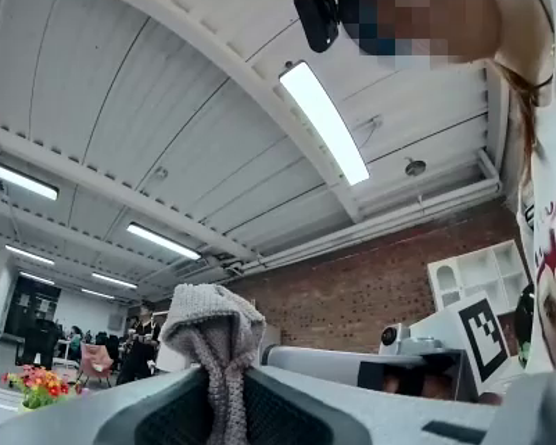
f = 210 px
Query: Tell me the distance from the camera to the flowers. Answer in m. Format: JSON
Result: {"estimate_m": 0.21}
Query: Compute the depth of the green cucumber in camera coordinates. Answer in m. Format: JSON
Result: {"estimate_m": null}
